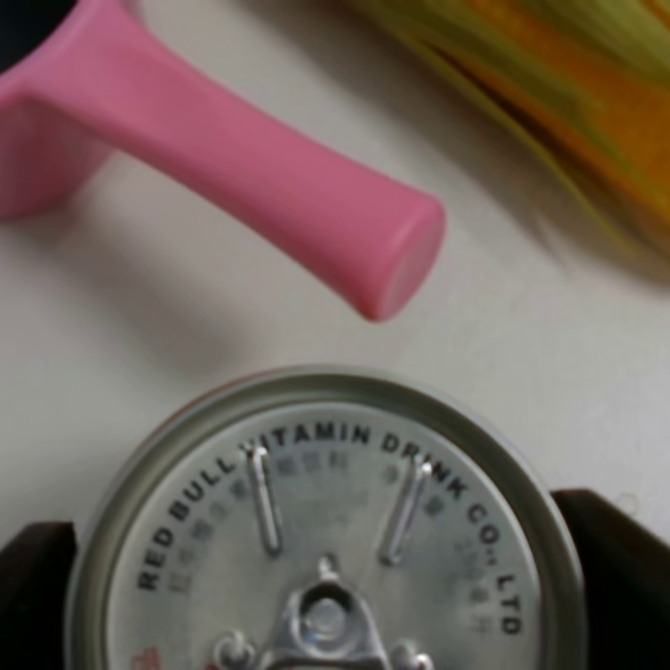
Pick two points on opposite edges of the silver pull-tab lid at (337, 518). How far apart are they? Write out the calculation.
Actual span ≈ 5.4 cm
Endpoints: (97, 518), (561, 518)
Span in pixels = 561 - 97 = 464 px
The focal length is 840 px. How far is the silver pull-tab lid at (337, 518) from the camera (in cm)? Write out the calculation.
Distance = focal length · actual span / span in pixels = 840 · 5.4 / 464 = 9.8 cm
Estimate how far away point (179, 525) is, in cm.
9.9
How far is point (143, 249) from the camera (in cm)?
18.3
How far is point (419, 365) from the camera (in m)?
0.176
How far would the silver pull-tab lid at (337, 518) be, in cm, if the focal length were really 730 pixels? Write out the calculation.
Distance = focal length · actual span / span in pixels = 730 · 5.4 / 464 = 8.5 cm
